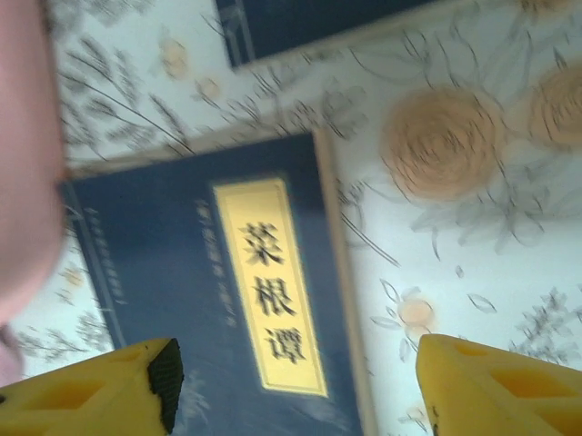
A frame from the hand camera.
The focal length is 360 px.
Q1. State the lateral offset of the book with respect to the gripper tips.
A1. Left 1.5 in

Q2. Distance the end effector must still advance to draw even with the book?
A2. 2.2 in

